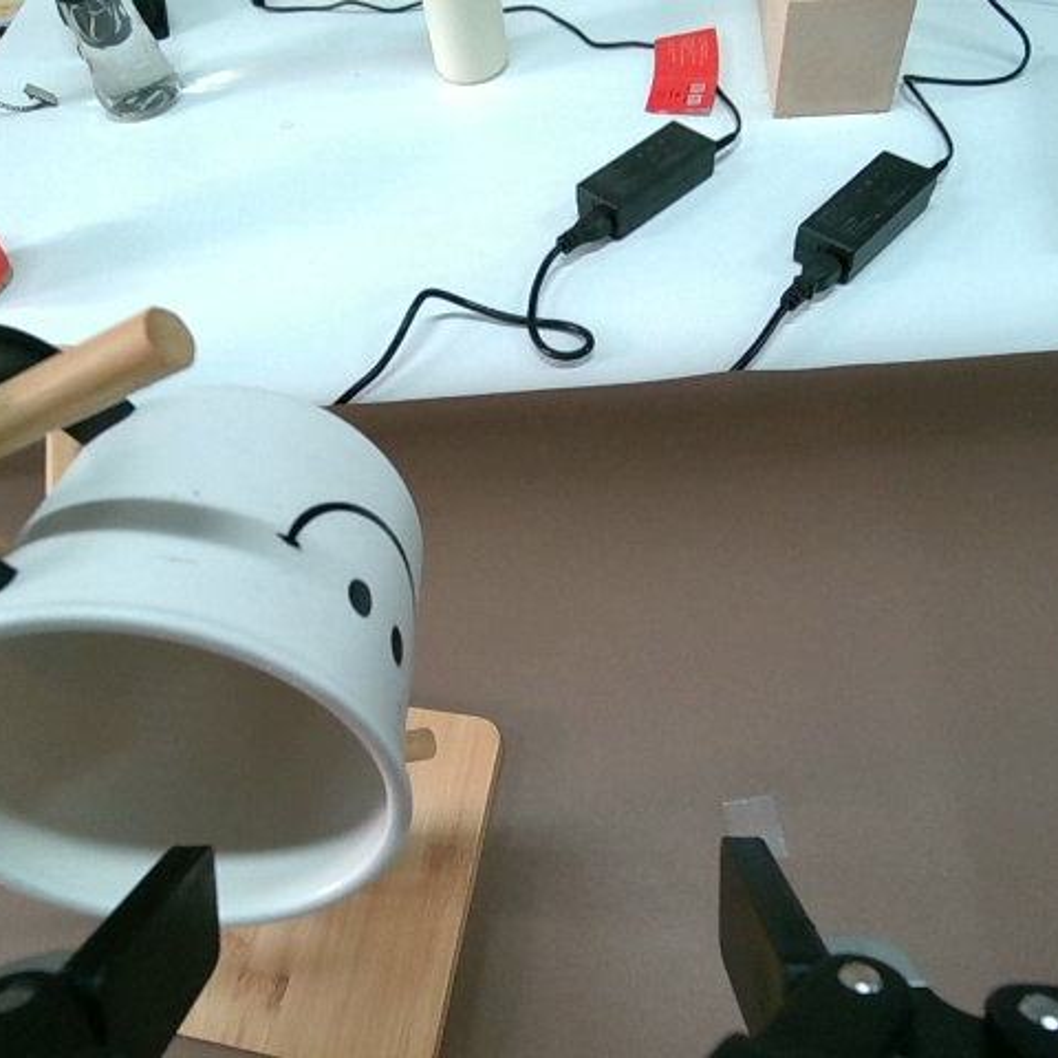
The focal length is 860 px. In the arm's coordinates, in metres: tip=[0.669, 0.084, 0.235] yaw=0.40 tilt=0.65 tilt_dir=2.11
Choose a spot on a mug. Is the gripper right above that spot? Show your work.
Mug: pixel (179, 671)
Spot straight below the gripper: (567, 975)
Error right in the image ≈ -0.073 m
Error up in the image ≈ 0.047 m
Image right, in the arm's axes = (cos(yaw), sin(yaw)) = (cos(0.40), sin(0.40)) = (0.921, 0.389)
Image up, in the arm's axes = (-sin(yaw), cos(yaw)) = (-0.389, 0.921)
Move = error right * image right + error up * image up = -0.073 * (0.921, 0.389) + 0.047 * (-0.389, 0.921) = (-0.086, 0.015) m
Goal = tip + move = (0.669, 0.084) + (-0.086, 0.015) = (0.583, 0.099) m
Distance to move = sqrt((-0.086)^2 + 0.015^2) = 0.087 m
Lined up (within 0.02 m)? 0.087 >= 0.02, so no
